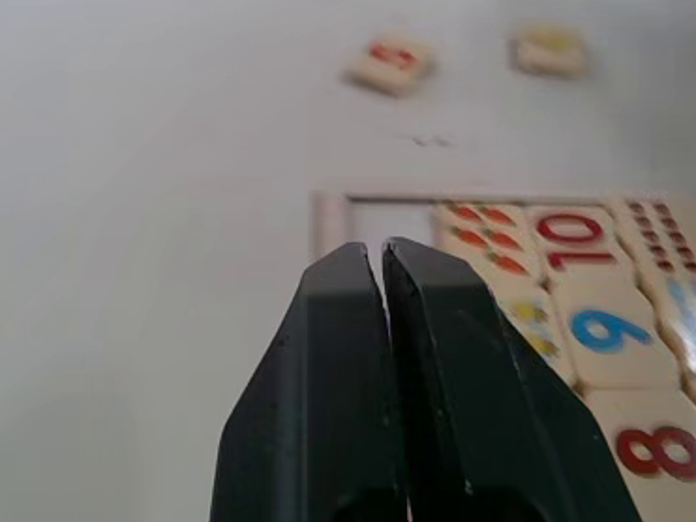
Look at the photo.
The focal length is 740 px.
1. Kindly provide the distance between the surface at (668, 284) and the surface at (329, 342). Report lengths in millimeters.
181 mm
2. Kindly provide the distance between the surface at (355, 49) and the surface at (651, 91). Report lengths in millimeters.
126 mm
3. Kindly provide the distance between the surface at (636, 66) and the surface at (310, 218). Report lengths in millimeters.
181 mm
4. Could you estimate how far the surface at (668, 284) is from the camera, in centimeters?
22.4 cm
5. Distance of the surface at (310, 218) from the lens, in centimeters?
23.7 cm
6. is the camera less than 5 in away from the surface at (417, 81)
No
